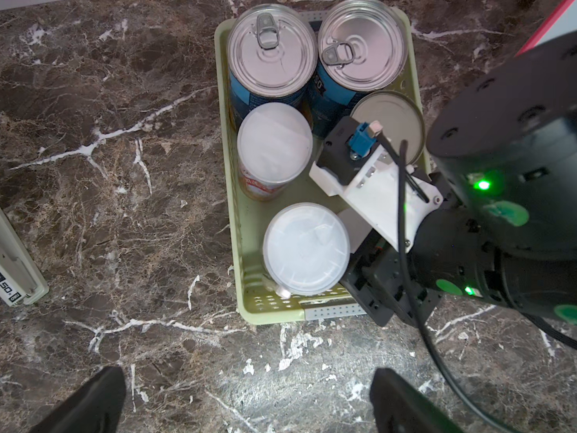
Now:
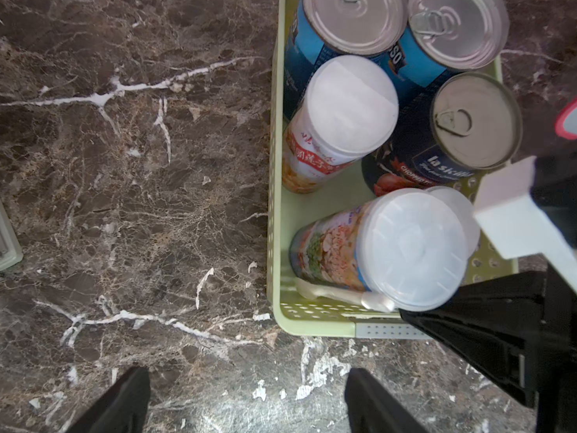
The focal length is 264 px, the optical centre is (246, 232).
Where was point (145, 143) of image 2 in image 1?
[129, 180]
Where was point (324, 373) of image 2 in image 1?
[300, 347]
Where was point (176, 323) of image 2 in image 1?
[175, 323]
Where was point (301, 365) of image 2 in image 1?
[280, 343]
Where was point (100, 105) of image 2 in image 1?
[88, 154]
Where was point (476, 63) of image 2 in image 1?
[383, 82]
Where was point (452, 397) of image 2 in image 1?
[412, 353]
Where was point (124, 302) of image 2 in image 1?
[132, 313]
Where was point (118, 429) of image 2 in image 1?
on the gripper
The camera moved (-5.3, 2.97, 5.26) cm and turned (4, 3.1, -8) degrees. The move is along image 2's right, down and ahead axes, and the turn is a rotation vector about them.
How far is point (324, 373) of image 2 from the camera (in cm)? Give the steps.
Same point in image 1: (300, 347)
Lens distortion: small, but non-square pixels can throw off triangulation
Depth by eye ≈ 27.8 cm
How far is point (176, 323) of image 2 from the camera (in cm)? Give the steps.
Same point in image 1: (175, 323)
Lens distortion: small, but non-square pixels can throw off triangulation
Depth by eye ≈ 27.0 cm
